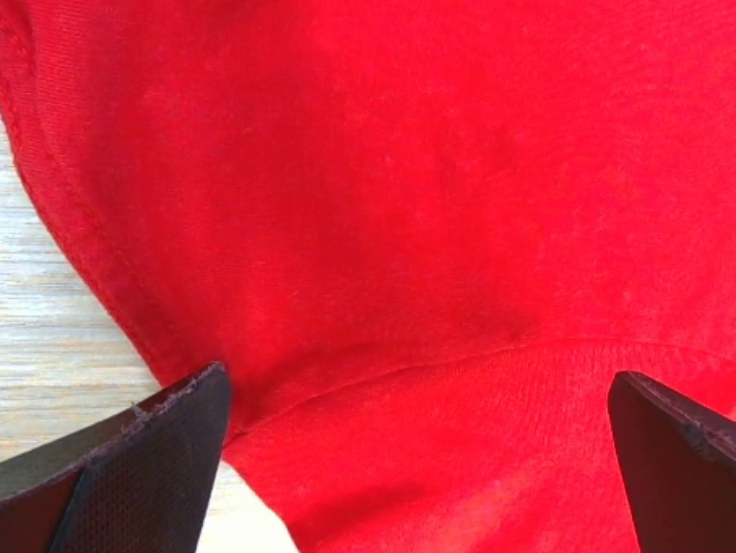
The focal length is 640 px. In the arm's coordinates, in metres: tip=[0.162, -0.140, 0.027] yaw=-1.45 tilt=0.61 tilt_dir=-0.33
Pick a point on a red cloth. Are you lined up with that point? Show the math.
Red cloth: pixel (434, 169)
Spot straight below the gripper: (404, 356)
Error right in the image ≈ 0.008 m
Error up in the image ≈ 0.047 m
Image right, in the arm's axes = (cos(yaw), sin(yaw)) = (cos(-1.45), sin(-1.45)) = (0.121, -0.993)
Image up, in the arm's axes = (-sin(yaw), cos(yaw)) = (0.993, 0.121)
Move = error right × image right + error up × image up = 0.008 × (0.121, -0.993) + 0.047 × (0.993, 0.121) = (0.048, -0.002) m
Goal = tip + move = (0.162, -0.140) + (0.048, -0.002) = (0.210, -0.142) m
Distance to move = √(0.048² + (-0.002)²) = 0.048 m
Lined up (within 0.02 m)? 0.048 ≥ 0.02, so no
